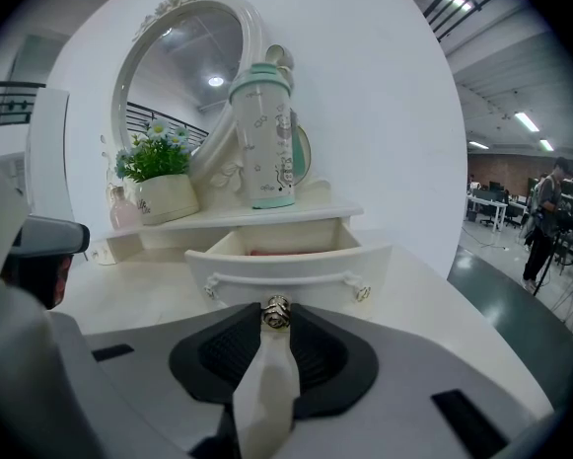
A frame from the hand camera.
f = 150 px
**distance camera the spot at 367,259
Reply in plain English.**
Somewhere near 4.1 inches.

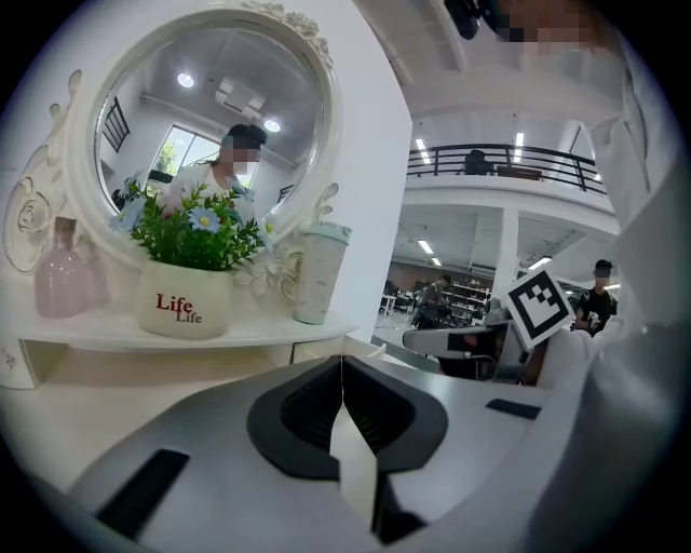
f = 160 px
**distance camera the spot at 434,207
Reply in plain English.**
Somewhere near 92.0 inches.

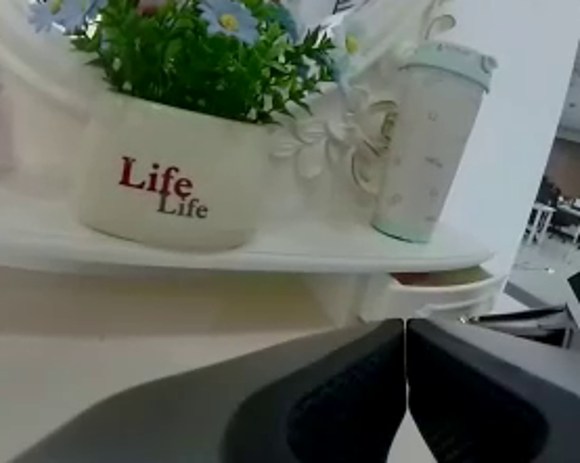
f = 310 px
**distance camera the spot at 191,195
Reply in plain English.**
Somewhere near 7.1 inches.

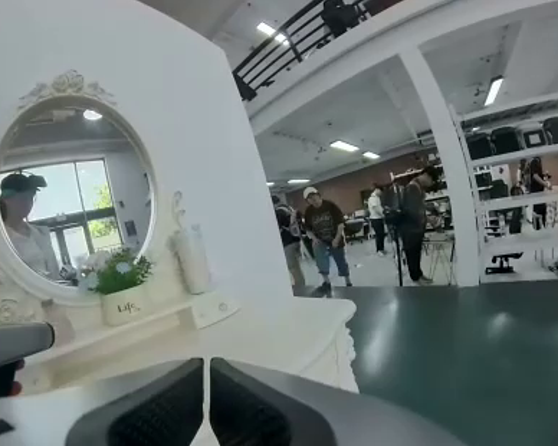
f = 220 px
**distance camera the spot at 361,192
Reply in plain English.**
Somewhere near 203.6 inches.

